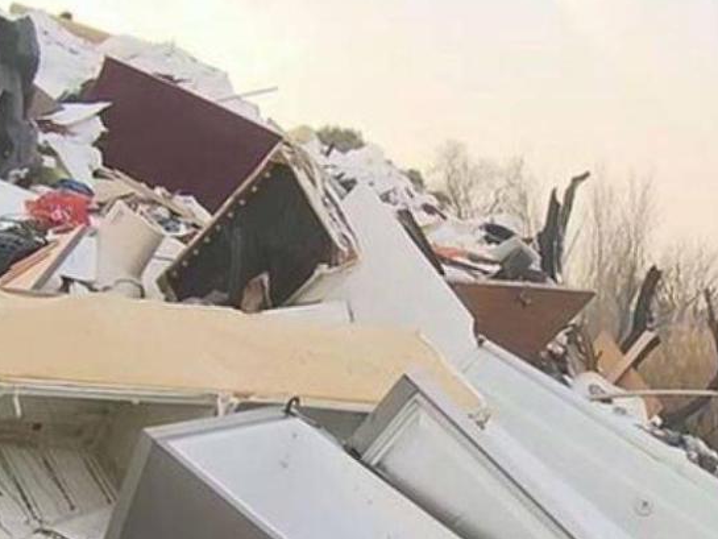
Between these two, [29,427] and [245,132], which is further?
[245,132]

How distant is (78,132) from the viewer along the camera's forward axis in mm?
4574

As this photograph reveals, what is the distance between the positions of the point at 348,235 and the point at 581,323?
7.57 feet

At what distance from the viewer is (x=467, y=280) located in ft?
12.4

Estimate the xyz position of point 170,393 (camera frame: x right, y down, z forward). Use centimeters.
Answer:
(-29, 19, 182)

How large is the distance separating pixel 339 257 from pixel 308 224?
11cm

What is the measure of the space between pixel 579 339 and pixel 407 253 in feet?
6.76

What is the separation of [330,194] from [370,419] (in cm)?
120

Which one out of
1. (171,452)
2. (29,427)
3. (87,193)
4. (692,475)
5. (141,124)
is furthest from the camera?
(141,124)

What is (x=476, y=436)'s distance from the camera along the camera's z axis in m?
1.71

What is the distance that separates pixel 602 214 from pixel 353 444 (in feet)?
45.7

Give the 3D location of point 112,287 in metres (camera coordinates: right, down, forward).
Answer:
(-0.57, 0.04, 2.72)

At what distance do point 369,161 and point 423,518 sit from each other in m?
5.20

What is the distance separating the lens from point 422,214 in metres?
5.78

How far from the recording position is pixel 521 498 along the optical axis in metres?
1.66

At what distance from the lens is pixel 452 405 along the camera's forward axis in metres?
1.80

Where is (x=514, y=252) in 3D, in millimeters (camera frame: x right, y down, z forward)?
(642, -70, 4803)

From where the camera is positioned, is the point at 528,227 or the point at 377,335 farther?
the point at 528,227

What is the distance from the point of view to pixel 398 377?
2080 millimetres

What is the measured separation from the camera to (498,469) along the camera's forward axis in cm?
168

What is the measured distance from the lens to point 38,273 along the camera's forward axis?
2562 millimetres

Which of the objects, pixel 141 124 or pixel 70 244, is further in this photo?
pixel 141 124

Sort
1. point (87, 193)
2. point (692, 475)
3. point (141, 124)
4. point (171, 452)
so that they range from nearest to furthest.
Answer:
1. point (171, 452)
2. point (692, 475)
3. point (87, 193)
4. point (141, 124)
